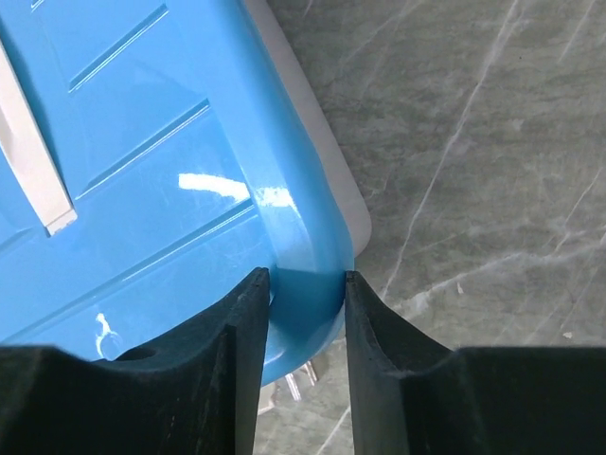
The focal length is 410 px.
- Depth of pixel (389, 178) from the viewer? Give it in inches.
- 12.3 in
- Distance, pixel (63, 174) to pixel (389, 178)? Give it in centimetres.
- 21.4 cm
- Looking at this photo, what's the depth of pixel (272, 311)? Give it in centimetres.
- 14.9 cm
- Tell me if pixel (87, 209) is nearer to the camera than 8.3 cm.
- no
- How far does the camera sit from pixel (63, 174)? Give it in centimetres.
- 18.8 cm
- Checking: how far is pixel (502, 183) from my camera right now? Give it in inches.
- 11.2 in
